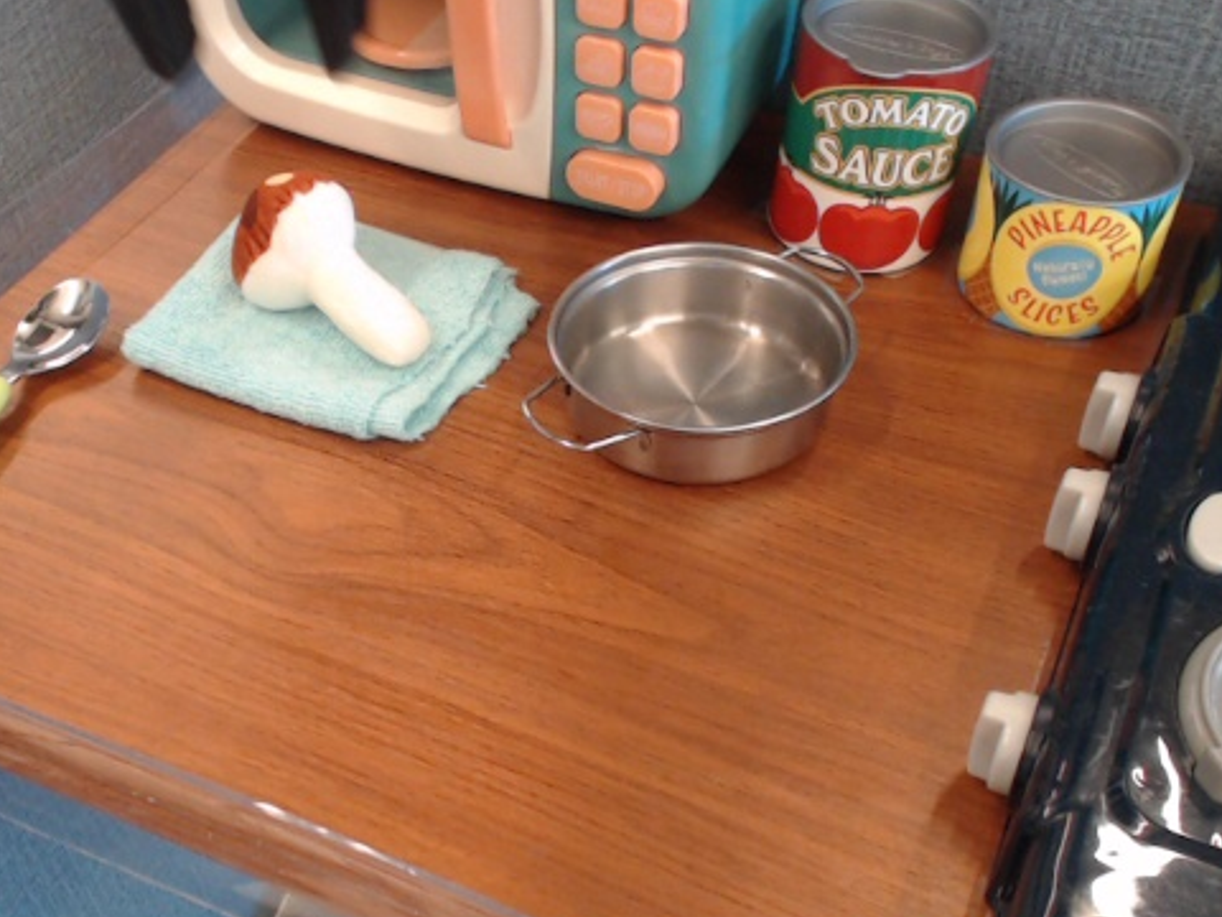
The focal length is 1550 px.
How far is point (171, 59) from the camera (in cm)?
49.7
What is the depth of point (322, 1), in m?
0.467
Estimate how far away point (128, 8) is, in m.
0.480
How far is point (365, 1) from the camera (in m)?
0.491
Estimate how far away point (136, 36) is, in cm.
48.8
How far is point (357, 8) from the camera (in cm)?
49.3
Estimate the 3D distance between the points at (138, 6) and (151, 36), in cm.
1.1
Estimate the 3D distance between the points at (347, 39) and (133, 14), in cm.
6.8
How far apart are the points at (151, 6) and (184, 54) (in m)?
0.026
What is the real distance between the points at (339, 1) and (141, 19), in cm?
6.6
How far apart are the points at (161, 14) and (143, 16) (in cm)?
0.9
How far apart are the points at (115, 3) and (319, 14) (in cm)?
6.5
